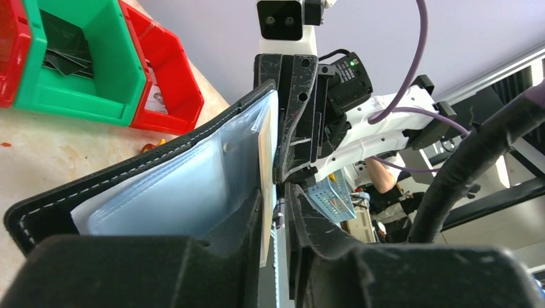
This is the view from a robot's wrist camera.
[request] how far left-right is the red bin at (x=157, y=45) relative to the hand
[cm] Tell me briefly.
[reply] Should be 20.5 centimetres to the left.
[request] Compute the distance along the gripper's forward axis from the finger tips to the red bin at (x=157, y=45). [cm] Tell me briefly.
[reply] I'd say 36.5 centimetres.
